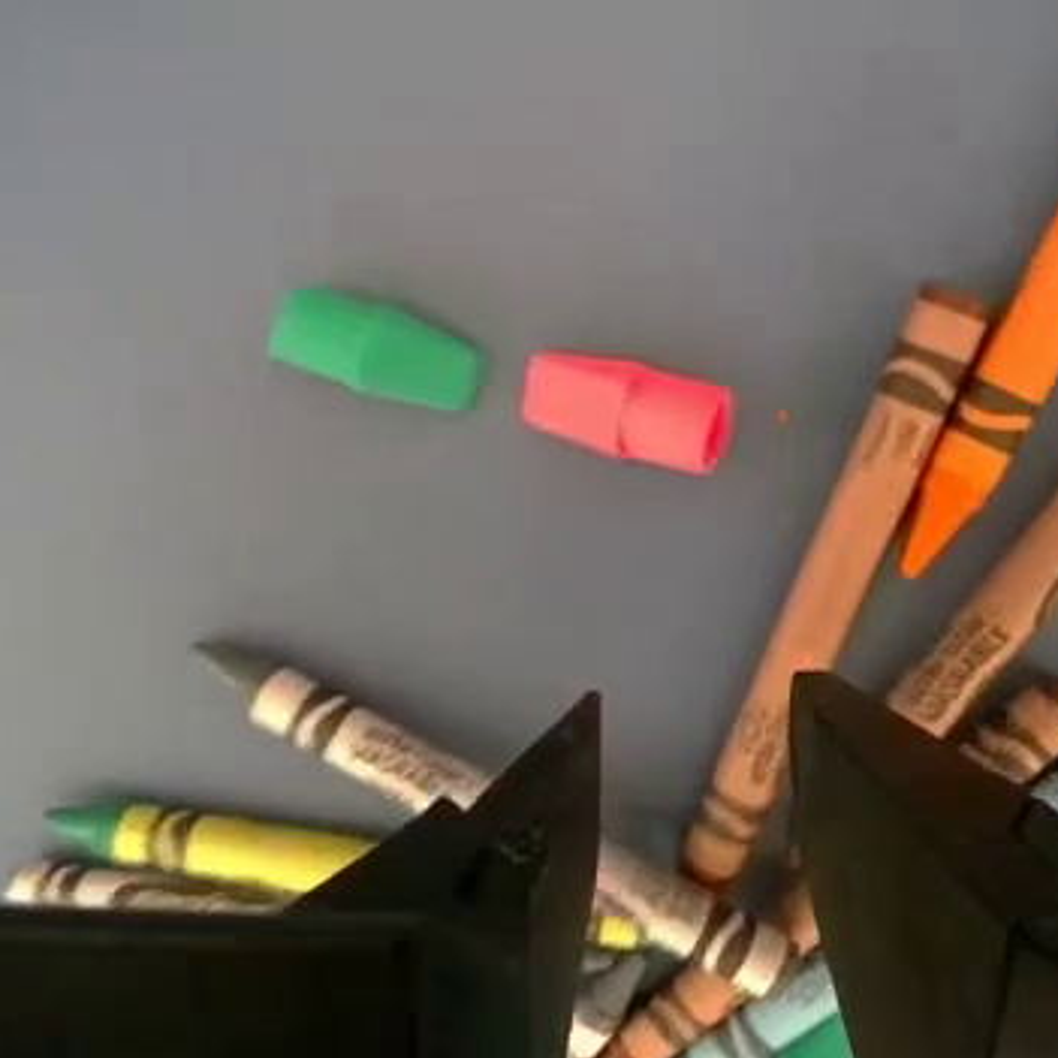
camera depth of the pink stub near (x=649, y=417): 114 mm
length of the green stub near (x=354, y=342): 25 mm
the green stub near (x=354, y=342) real width: 11 mm
